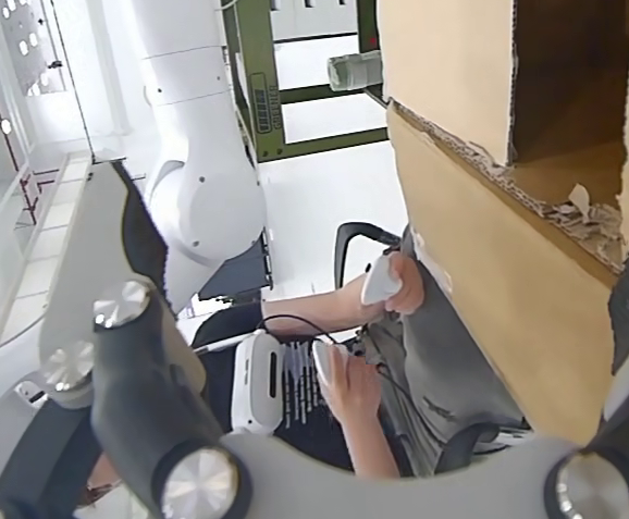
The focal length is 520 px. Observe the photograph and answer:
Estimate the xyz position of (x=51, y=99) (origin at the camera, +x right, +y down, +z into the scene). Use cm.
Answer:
(-314.0, -189.6, 643.7)

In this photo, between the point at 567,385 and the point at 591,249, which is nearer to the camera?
the point at 591,249

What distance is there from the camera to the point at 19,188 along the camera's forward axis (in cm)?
692.6

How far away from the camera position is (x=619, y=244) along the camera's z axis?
0.552 ft

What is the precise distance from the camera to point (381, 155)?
8.569 ft

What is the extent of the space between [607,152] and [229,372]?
80.4 cm

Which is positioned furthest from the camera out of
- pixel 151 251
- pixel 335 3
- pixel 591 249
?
pixel 335 3

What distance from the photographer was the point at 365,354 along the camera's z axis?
1.009 metres

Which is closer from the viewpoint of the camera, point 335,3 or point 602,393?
point 602,393

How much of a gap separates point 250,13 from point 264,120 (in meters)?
0.181

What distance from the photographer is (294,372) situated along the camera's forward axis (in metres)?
0.954

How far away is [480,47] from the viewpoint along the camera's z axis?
0.196m

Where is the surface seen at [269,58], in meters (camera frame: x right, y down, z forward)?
(-0.085, -0.326, 0.831)

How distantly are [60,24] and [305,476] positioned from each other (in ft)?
22.698

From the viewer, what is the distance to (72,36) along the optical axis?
5.859m

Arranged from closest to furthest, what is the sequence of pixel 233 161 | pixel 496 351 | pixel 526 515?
pixel 526 515
pixel 496 351
pixel 233 161

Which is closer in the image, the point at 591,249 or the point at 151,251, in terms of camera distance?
the point at 151,251

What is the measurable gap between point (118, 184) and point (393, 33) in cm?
21.5

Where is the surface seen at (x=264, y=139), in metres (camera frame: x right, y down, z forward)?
(-0.094, -0.207, 0.911)

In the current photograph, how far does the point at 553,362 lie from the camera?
213 millimetres

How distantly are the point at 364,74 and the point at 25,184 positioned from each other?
690.1 centimetres

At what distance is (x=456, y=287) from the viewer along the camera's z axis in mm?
295

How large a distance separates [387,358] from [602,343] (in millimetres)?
785
